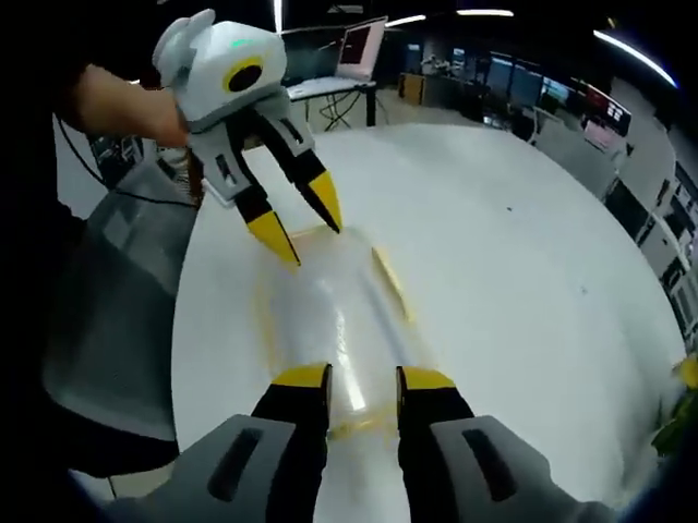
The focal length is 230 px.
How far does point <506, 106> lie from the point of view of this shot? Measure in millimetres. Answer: 2934 mm
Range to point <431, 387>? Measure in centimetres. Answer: 8.8 cm
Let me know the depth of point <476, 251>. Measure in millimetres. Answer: 300 mm
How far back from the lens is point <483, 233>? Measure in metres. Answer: 0.322 m
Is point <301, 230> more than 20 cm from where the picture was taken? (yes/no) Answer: Yes
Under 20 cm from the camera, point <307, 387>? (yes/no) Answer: Yes
